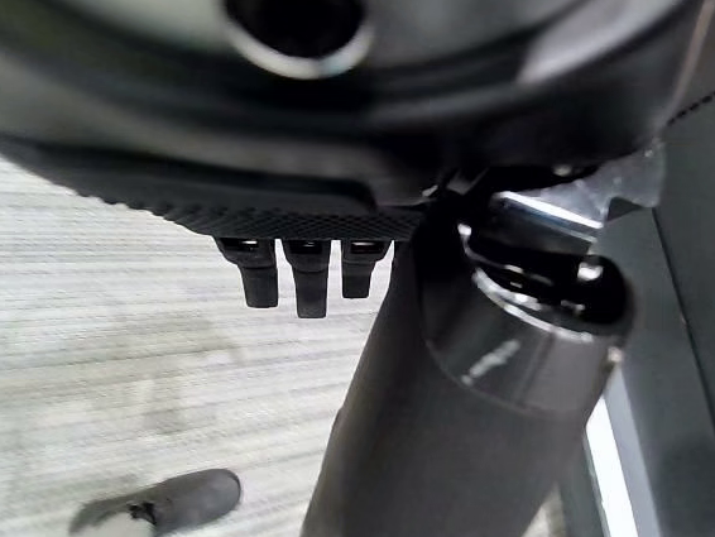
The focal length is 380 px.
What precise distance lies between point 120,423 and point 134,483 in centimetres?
8.2

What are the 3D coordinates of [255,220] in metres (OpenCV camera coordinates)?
(-0.021, -0.010, 0.081)

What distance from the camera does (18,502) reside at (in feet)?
1.54

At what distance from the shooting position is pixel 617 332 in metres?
0.07

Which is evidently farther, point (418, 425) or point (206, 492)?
point (206, 492)

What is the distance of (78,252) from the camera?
21.69 inches

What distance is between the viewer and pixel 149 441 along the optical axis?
0.53 meters

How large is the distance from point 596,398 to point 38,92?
3.97 inches

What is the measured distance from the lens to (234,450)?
22.21 inches

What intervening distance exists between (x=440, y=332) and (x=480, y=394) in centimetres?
1.5

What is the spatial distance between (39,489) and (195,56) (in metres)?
0.65

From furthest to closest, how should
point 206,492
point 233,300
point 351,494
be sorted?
point 233,300
point 206,492
point 351,494

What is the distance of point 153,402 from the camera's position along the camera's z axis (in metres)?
0.54

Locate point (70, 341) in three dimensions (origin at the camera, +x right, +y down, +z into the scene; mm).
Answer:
(-388, 100, 524)

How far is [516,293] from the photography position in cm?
7.3

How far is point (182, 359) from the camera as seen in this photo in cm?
56.4

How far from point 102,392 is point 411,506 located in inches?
22.57

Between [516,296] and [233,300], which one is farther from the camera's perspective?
[233,300]

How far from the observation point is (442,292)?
7.8 centimetres

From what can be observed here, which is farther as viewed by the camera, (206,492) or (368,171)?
(206,492)

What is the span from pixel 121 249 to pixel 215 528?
42.3 centimetres

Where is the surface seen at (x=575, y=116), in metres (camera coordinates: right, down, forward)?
(0.031, -0.022, 0.055)

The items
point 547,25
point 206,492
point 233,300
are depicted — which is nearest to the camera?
point 547,25
